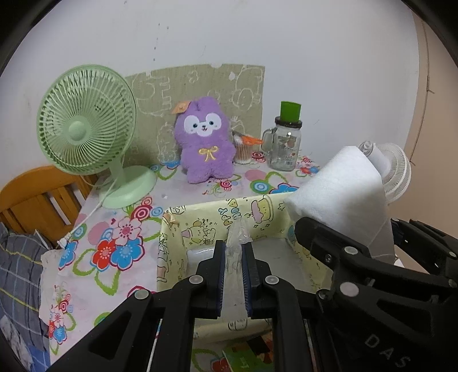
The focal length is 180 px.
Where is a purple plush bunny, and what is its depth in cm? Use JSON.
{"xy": [202, 127], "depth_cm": 38.7}
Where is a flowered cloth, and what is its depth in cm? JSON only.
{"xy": [108, 260], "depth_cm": 25.2}
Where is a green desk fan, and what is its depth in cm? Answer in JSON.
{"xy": [88, 146], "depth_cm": 21.9}
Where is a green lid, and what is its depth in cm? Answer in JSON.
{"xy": [290, 110], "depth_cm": 37.2}
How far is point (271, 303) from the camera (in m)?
0.067
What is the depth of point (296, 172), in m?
0.469
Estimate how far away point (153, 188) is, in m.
0.414
